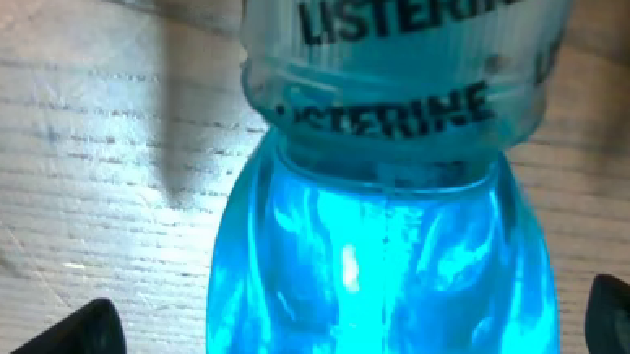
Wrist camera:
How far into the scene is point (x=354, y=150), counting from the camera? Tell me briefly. Roughly 7.0cm from the viewpoint.
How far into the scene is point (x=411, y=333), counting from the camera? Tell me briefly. Roughly 8.2cm from the viewpoint.
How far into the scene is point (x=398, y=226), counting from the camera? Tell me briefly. Roughly 7.6cm from the viewpoint.
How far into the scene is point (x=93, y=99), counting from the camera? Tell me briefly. Roughly 10.0cm from the viewpoint.
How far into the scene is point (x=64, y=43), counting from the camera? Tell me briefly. Roughly 9.4cm from the viewpoint.
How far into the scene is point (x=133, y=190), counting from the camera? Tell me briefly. Roughly 11.3cm from the viewpoint.
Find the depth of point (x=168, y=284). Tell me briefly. Approximately 12.9cm.
